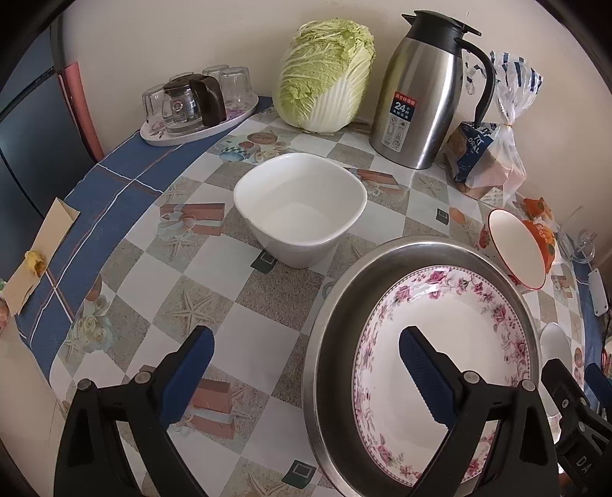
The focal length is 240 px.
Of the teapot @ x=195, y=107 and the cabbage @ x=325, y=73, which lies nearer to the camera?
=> The cabbage.
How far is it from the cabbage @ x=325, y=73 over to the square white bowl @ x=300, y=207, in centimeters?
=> ~20 centimeters.
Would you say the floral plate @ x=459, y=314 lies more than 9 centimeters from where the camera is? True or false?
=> True.
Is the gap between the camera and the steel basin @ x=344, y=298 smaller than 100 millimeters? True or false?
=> False.
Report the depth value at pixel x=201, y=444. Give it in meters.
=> ~0.14 meters.
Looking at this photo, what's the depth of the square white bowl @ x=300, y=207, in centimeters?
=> ~27 centimeters.
